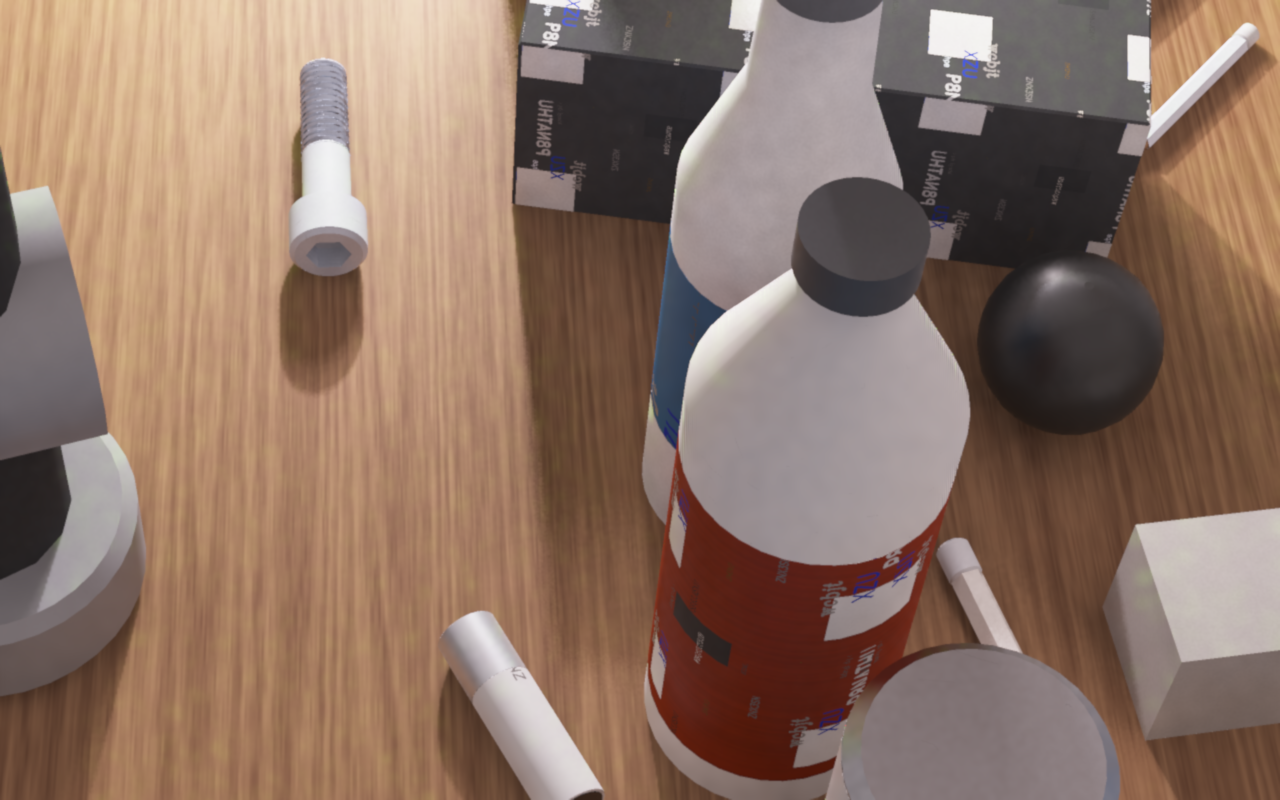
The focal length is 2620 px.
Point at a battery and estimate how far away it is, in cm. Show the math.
Pixel: (516, 711)
Edge pixels: (491, 734), (545, 700)
Size in pixels = sqrt((545 - 491)^2 + (734 - 700)^2) = 64 px
Physical size ≈ 1.8 cm
Depth = focal length * physical size / size in pixels = 2620 * 1.8 / 64 = 73.7 cm
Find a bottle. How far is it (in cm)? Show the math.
Pixel: (803, 500)
Edge pixels: (673, 470), (945, 509)
Size in pixels = sqrt((945 - 673)^2 + (509 - 470)^2) = 275 px
Physical size ≈ 6.8 cm
Depth = focal length * physical size / size in pixels = 2620 * 6.8 / 275 = 64.8 cm
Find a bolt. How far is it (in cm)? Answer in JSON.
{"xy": [326, 178], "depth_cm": 83.4}
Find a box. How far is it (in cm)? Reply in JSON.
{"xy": [950, 82], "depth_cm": 79.9}
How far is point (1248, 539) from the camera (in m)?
0.747
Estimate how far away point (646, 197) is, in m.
0.849
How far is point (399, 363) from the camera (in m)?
0.819
